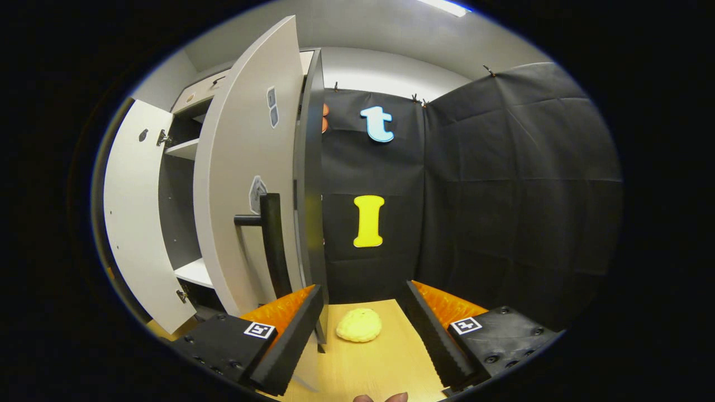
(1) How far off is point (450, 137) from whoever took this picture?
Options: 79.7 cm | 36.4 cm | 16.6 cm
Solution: 79.7 cm
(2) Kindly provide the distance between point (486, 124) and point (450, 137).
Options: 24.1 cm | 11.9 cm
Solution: 24.1 cm
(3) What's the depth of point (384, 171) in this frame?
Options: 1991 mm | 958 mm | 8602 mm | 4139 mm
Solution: 958 mm
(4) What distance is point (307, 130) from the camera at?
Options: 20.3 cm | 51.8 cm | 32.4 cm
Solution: 32.4 cm
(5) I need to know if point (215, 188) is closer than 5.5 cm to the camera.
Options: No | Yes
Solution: No
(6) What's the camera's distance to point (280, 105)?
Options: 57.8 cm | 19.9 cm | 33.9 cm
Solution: 19.9 cm
